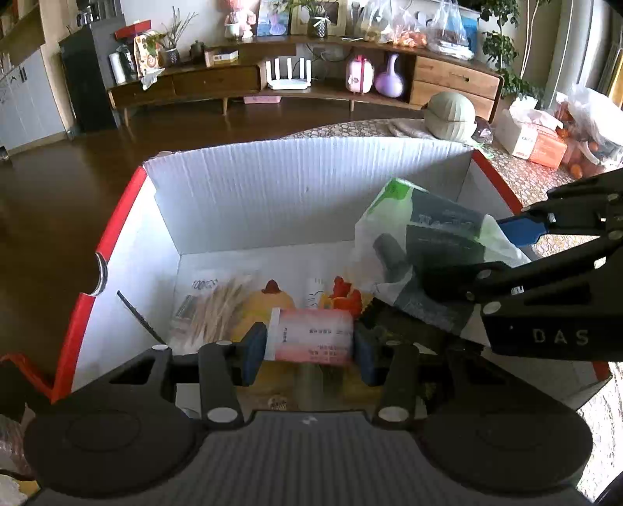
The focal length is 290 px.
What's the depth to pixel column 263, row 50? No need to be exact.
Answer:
About 131 cm from the camera.
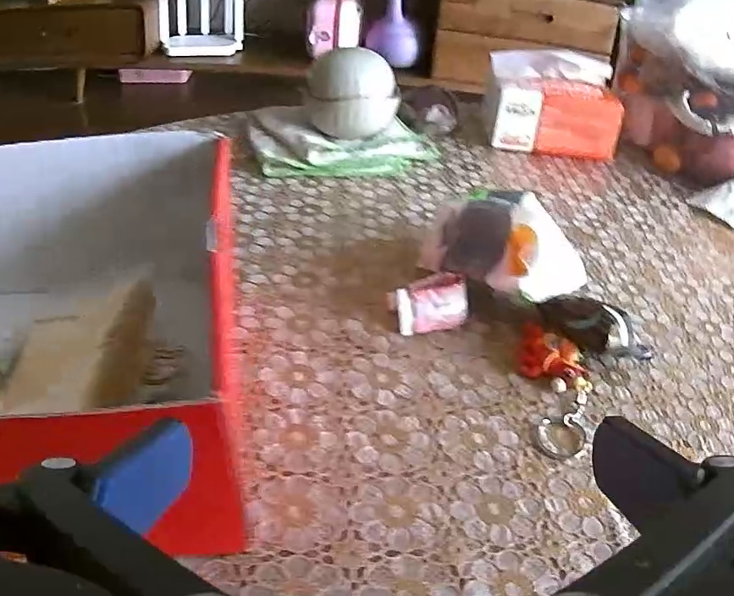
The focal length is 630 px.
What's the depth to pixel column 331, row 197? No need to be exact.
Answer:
About 51 cm from the camera.
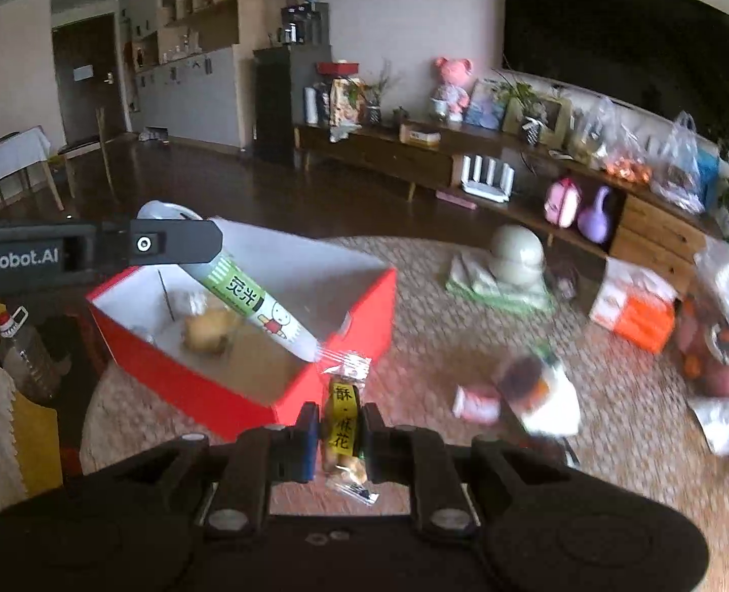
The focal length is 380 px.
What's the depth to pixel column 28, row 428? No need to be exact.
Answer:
About 53 cm from the camera.
